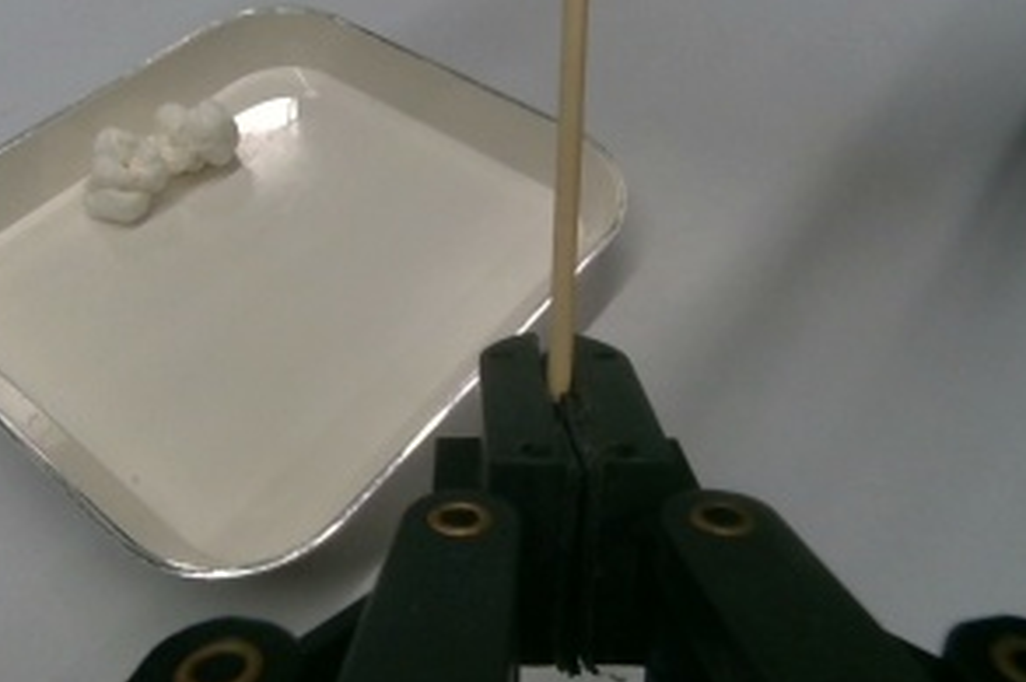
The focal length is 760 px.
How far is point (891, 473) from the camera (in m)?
0.17
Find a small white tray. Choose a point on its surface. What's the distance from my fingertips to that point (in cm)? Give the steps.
Where the fingertips would meet: pixel (534, 404), depth ≈ 11.4 cm
Small white tray: pixel (253, 368), depth ≈ 18.5 cm
Forward = object depth - fingertip depth = 18.5 - 11.4 = 7.1 cm
Right of the fingertips ≈ -6.2 cm
Down from the fingertips ≈ -0.4 cm
Distance = √(forward² + right² + down²) = √(7.1² + (-6.2)² + (-0.4)²) = 9.4 cm
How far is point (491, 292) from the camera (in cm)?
19.8
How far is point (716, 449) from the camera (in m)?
0.17
